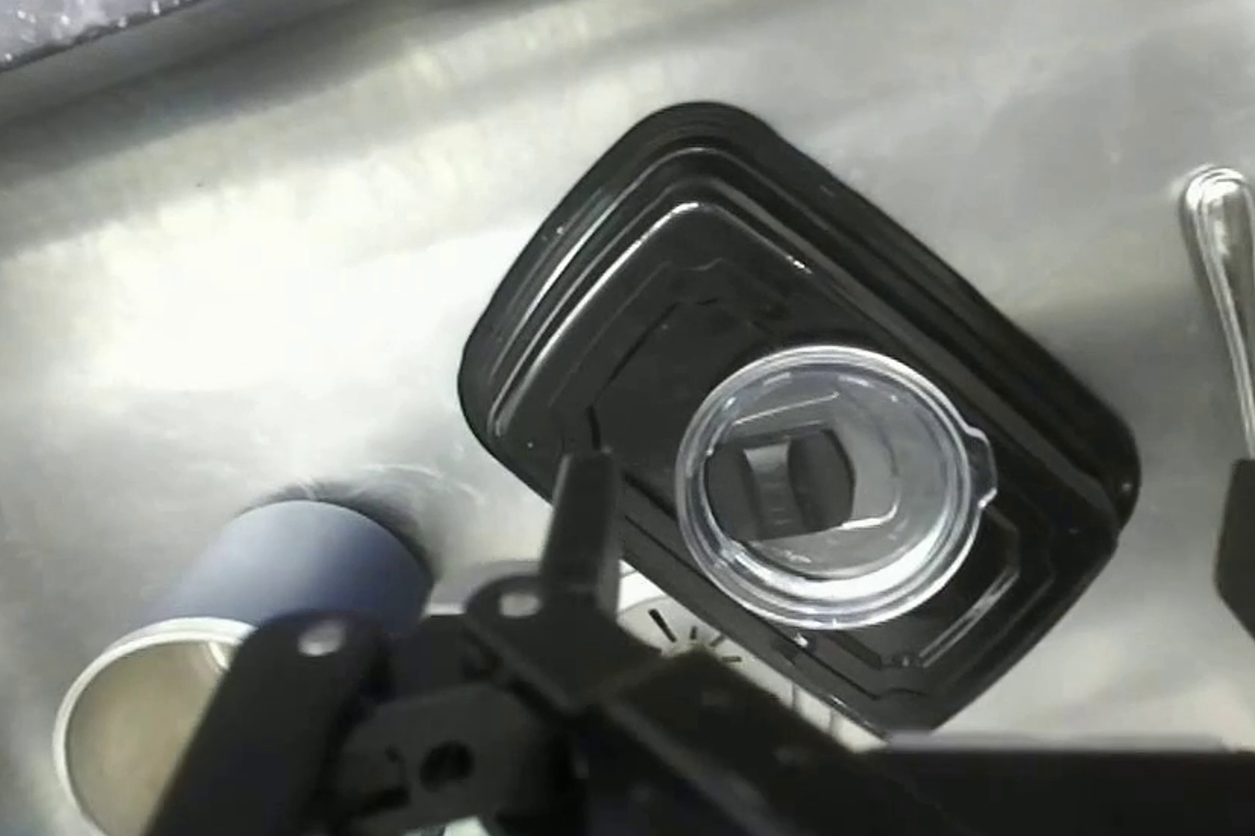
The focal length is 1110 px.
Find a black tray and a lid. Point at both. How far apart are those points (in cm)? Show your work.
Black tray: pixel (712, 257), depth: about 33.1 cm
Lid: pixel (833, 462), depth: about 33.6 cm
Difference across the image: about 7.1 cm
Depth difference = 33.6 - 33.1 = 0.5 cm
Total distance = sqrt(difference across the image^2 + depth difference^2) = sqrt(7.1^2 + 0.5^2) = 7.1 cm
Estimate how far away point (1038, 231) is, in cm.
37.4
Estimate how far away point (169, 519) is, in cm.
41.2
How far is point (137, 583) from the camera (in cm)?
41.9
